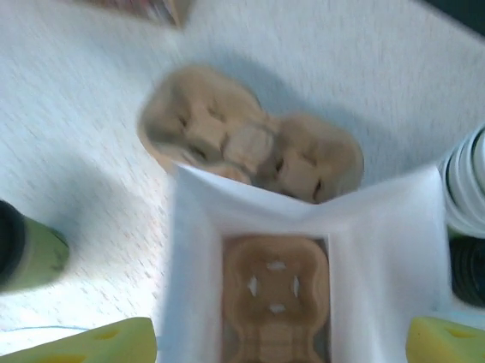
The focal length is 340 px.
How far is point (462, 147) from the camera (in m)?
0.268
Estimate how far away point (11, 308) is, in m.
0.358
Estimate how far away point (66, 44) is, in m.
0.432
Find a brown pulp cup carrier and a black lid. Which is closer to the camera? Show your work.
Brown pulp cup carrier: pixel (202, 121), depth ≈ 35.7 cm
Black lid: pixel (12, 223), depth ≈ 27.0 cm
Depths: 27.0 < 35.7
Closer to the camera: black lid
